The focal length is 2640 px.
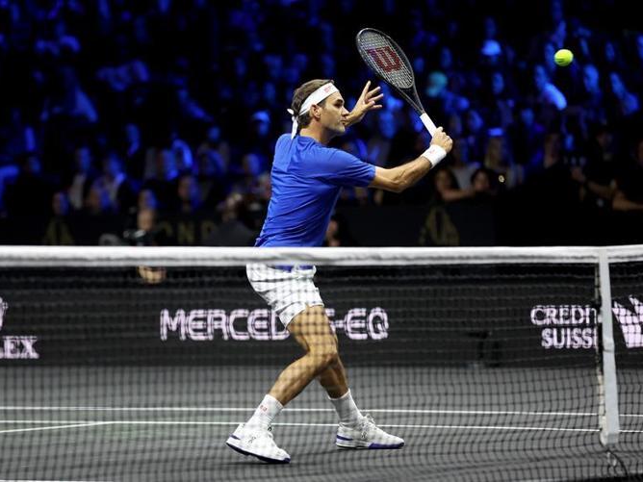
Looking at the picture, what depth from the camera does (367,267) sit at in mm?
24143

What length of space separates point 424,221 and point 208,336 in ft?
8.26

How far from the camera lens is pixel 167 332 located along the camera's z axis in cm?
2412

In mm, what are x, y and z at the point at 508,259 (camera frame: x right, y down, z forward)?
(879, 86, 12380)

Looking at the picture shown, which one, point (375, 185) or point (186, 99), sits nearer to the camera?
point (375, 185)

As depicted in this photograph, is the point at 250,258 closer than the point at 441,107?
Yes

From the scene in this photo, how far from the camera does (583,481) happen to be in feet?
37.8

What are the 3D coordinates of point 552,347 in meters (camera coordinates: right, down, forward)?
(1.73, 0.80, 19.76)

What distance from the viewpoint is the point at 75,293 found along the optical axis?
24285mm

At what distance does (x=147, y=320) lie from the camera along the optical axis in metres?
24.4

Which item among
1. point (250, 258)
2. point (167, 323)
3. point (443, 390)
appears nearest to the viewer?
point (250, 258)

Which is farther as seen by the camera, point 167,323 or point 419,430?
point 167,323

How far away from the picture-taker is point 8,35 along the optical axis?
3682cm

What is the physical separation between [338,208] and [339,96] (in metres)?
12.1

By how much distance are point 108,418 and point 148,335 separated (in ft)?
20.0

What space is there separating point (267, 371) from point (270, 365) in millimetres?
431

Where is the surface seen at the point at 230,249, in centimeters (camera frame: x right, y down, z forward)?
(-39, 4, 1133)

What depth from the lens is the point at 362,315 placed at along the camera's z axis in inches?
922

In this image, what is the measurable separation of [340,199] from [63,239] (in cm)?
317

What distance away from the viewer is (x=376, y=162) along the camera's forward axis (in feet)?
94.0

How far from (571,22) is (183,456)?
651 inches

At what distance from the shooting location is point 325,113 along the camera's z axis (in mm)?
13938

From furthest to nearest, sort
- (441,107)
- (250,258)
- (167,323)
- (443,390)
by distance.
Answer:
(441,107), (167,323), (443,390), (250,258)
